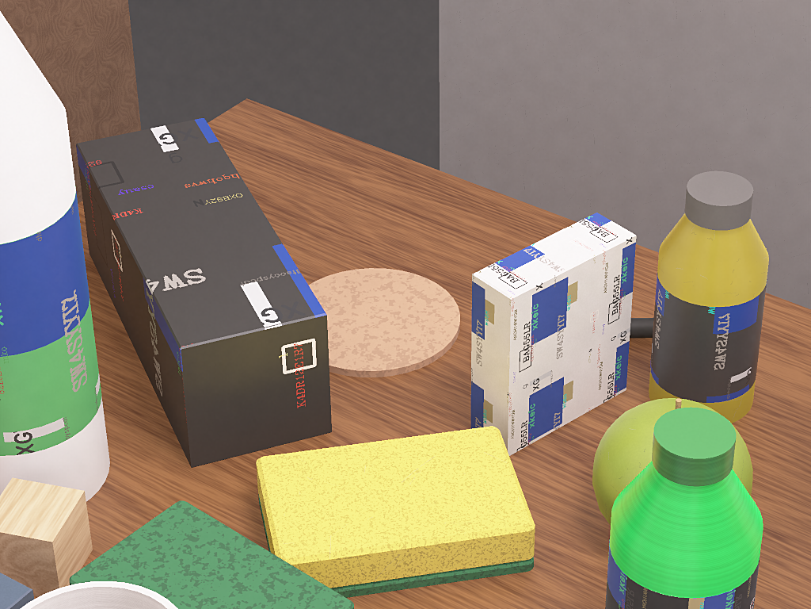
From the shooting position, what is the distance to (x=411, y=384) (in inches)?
38.81

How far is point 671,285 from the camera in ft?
3.023

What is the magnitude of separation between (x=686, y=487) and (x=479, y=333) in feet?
0.666

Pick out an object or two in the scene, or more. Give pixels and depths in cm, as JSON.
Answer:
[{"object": "box", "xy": [205, 292], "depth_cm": 93.0}, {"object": "block", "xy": [43, 534], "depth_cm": 84.7}]

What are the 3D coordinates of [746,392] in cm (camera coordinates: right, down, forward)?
(16.2, 4.2, 95.3)

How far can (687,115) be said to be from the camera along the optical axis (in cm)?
130.0

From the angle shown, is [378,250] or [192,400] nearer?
[192,400]

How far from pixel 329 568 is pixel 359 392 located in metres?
0.148

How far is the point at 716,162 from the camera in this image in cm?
130.4

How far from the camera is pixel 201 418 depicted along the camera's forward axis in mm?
920

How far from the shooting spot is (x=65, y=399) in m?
0.878

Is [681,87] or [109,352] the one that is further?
[681,87]

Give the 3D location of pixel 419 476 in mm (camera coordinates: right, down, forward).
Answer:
(6, 76, 887)

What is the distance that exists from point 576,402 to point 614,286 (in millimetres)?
61

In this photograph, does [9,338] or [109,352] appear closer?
[9,338]

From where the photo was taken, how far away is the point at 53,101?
0.824 metres

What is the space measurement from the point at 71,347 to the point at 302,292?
116mm

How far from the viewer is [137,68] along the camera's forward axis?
2.521 metres
